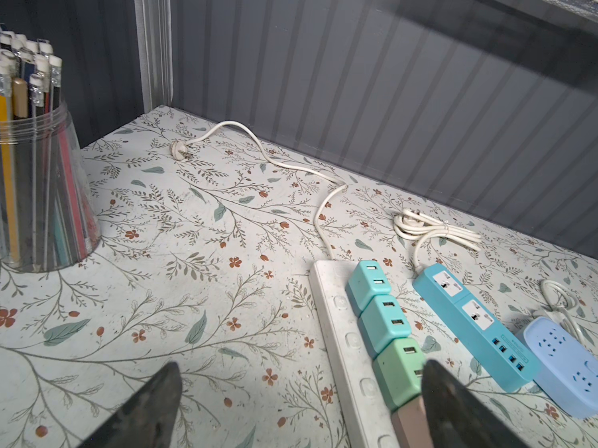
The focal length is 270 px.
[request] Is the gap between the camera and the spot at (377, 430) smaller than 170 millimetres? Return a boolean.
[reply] False
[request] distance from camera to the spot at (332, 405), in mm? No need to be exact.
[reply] 256 millimetres
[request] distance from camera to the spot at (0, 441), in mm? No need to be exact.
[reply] 185 millimetres
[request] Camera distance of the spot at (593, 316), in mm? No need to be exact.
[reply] 468 millimetres
